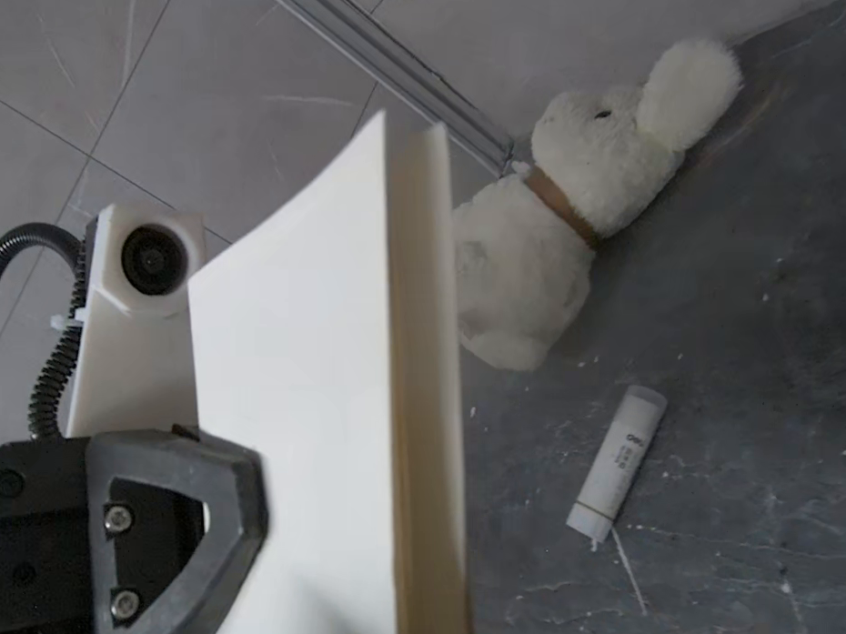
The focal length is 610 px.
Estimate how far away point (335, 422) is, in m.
0.094
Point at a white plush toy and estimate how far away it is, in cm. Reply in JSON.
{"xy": [591, 212], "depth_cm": 47.6}
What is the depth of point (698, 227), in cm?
44.4
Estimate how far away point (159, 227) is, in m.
0.200
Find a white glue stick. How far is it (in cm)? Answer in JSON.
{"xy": [619, 462], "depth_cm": 39.0}
